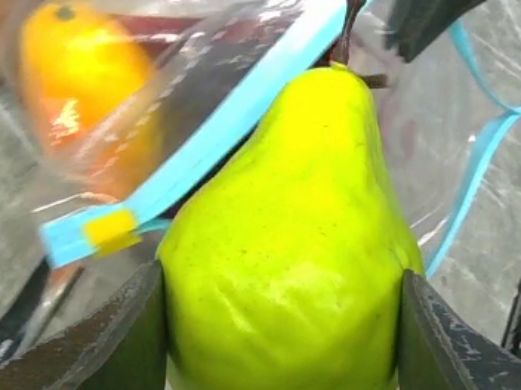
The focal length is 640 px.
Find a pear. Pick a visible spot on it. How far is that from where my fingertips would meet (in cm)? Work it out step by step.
Where the fingertips would meet: pixel (293, 285), depth ≈ 14.9 cm
Pear: pixel (287, 251), depth ≈ 12.8 cm
Forward = object depth - fingertip depth = 12.8 - 14.9 = -2.1 cm
Right of the fingertips ≈ 0.0 cm
Down from the fingertips ≈ -0.9 cm
Straight-line distance = sqrt(forward^2 + right^2 + down^2) = sqrt((-2.1)^2 + 0.0^2 + (-0.9)^2) = 2.3 cm
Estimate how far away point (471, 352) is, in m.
0.095
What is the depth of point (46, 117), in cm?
26.2
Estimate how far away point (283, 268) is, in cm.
12.6
